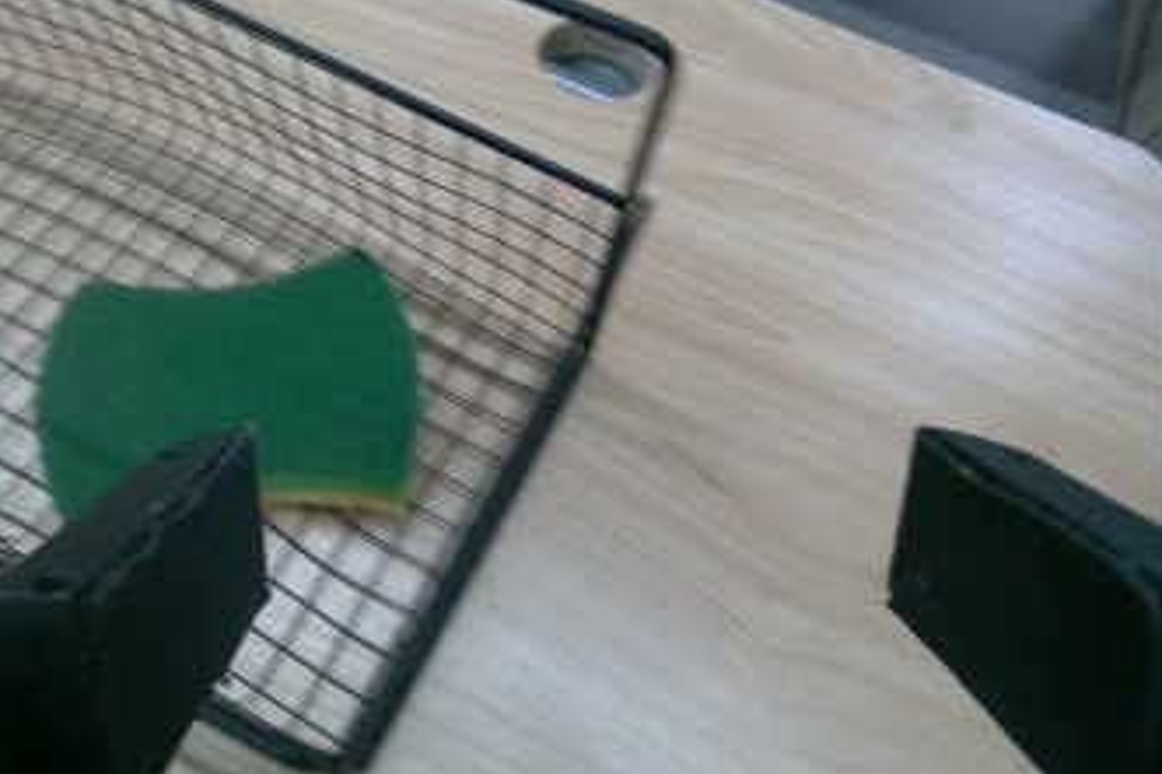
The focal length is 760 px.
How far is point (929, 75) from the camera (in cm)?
34.1
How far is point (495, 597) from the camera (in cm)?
21.3
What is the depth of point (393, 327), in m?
0.224
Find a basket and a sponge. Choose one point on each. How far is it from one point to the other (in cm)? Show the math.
Basket: at (124, 141), depth ≈ 27.3 cm
Sponge: at (285, 351), depth ≈ 21.6 cm
Difference across the image ≈ 11.1 cm
Depth difference = 27.3 - 21.6 = 5.7 cm
Distance = √(difference across the image² + depth difference²) = √(11.1² + 5.7²) = 12.5 cm
